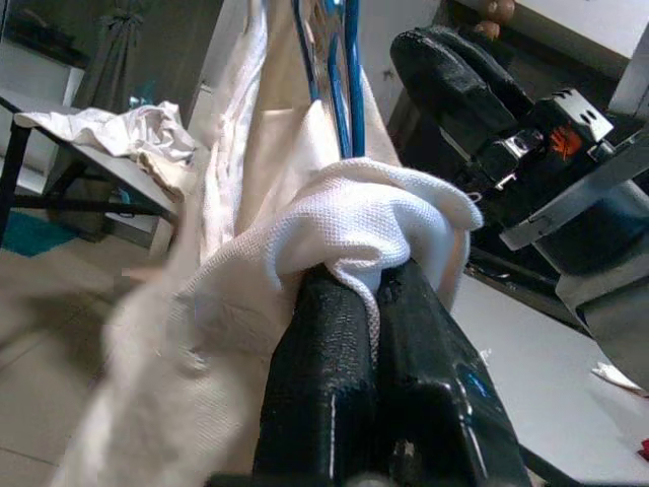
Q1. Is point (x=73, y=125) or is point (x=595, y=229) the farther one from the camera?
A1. Point (x=73, y=125).

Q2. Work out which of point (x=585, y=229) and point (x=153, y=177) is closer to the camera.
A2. Point (x=585, y=229).

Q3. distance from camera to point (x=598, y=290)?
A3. 7.1 inches.

